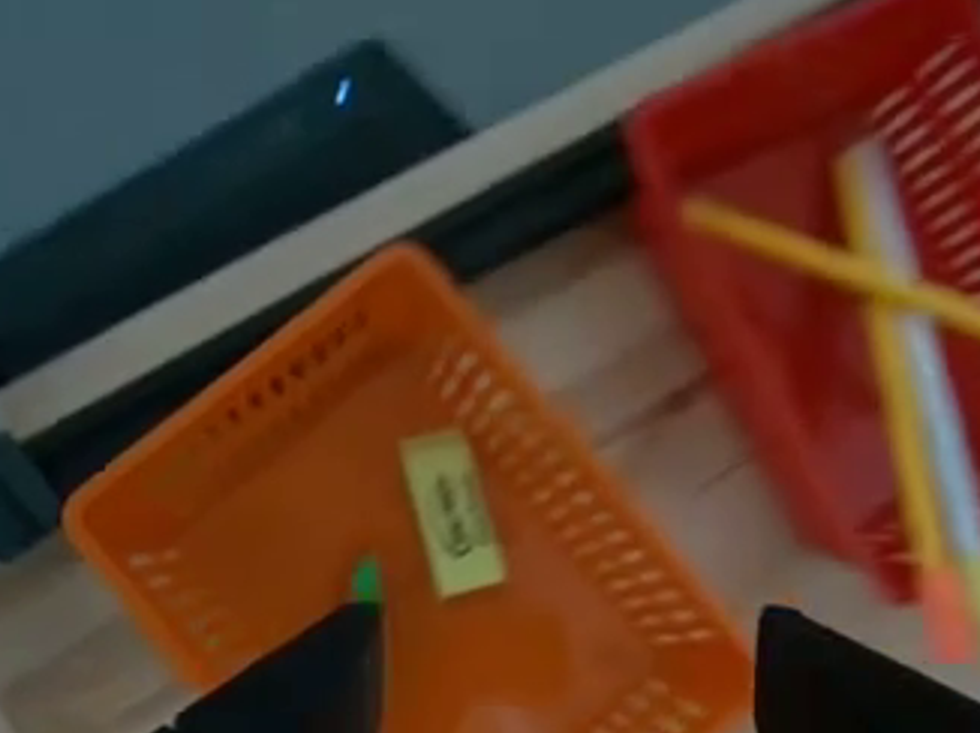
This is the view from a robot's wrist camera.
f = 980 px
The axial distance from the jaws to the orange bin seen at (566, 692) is 0.161 m.
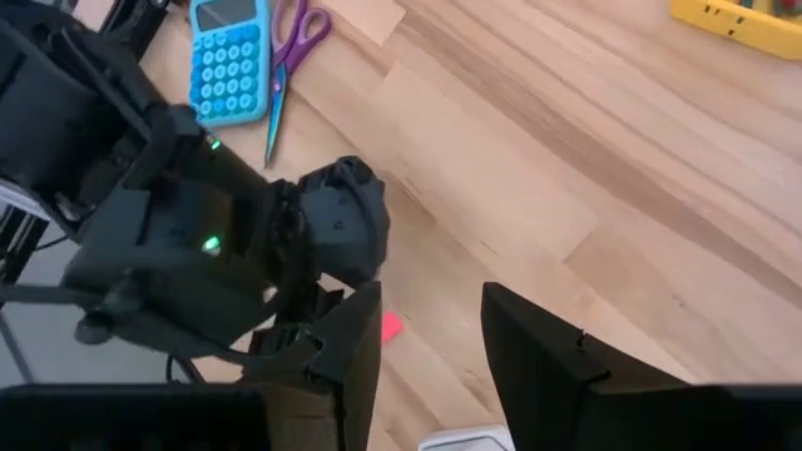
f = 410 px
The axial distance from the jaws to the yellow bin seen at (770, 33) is 0.192 m.
